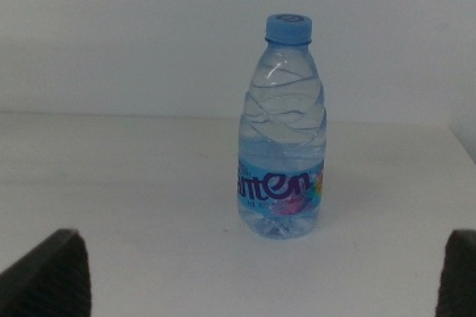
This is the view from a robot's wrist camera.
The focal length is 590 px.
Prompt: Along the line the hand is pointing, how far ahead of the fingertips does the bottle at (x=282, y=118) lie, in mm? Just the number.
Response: 299

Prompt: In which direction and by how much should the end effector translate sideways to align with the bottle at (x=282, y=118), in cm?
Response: right by 2.4

